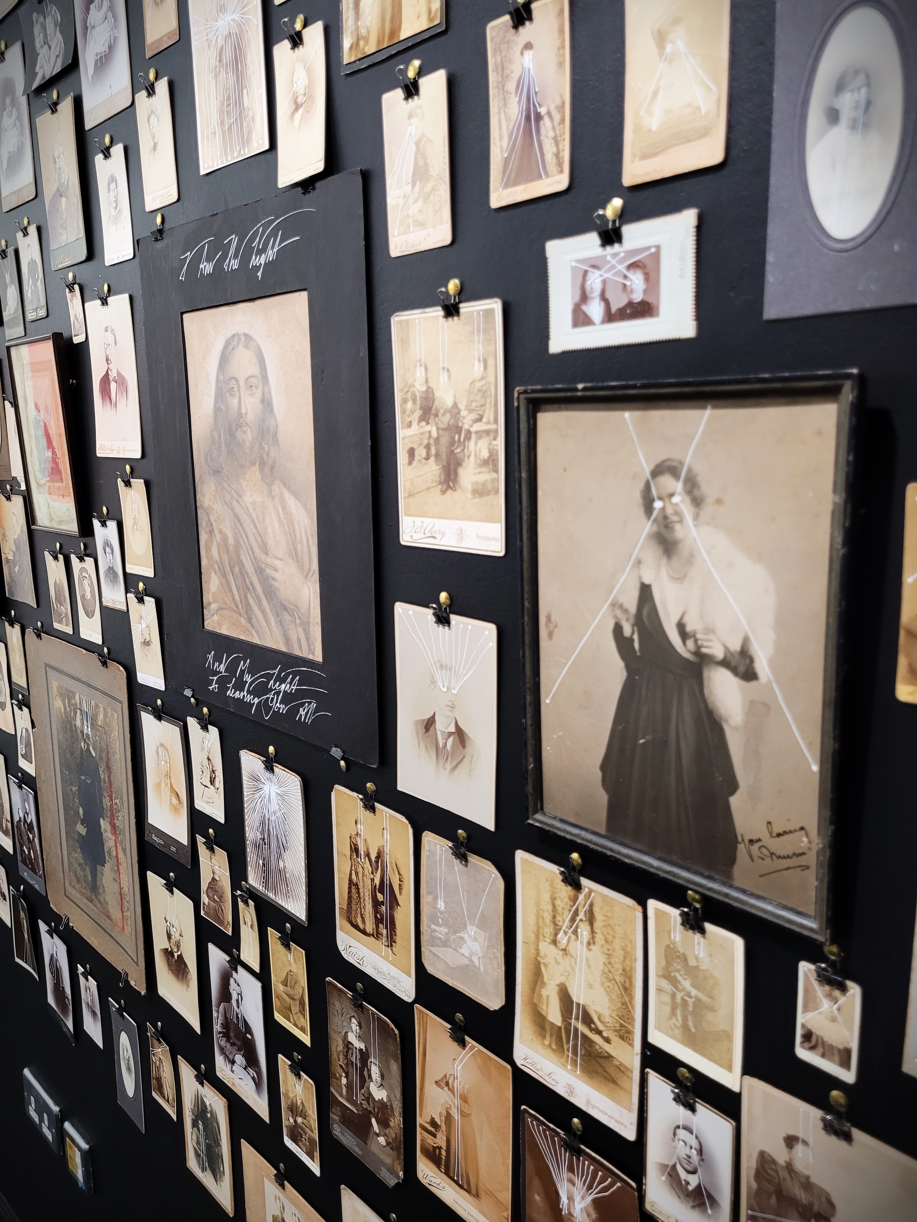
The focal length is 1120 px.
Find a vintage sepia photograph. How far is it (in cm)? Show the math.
Pixel: (256, 472)
Edge pixels: (245, 303), (270, 648)
Span in the image = √((270 - 245)² + (648 - 303)²) = 346 px
True span ≈ 28.6 cm
Distance from the camera = focal length · true span / span in the image = 1120 · 28.6 / 346 = 92.6 cm
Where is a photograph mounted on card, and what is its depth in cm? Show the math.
Pixel: (268, 457)
Edge pixels: (253, 208), (283, 726)
Span in the image = √((283 - 253)² + (726 - 208)²) = 519 px
True span ≈ 42.1 cm
Distance from the camera = focal length · true span / span in the image = 1120 · 42.1 / 519 = 90.9 cm
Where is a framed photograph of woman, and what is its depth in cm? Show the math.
Pixel: (691, 627)
Edge pixels: (671, 388), (706, 891)
Span in the image = √((706 - 671)² + (891 - 388)²) = 504 px
True span ≈ 29.3 cm
Distance from the camera = focal length · true span / span in the image = 1120 · 29.3 / 504 = 65.1 cm
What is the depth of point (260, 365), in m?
0.90
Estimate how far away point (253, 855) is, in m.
1.04
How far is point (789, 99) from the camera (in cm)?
58.8
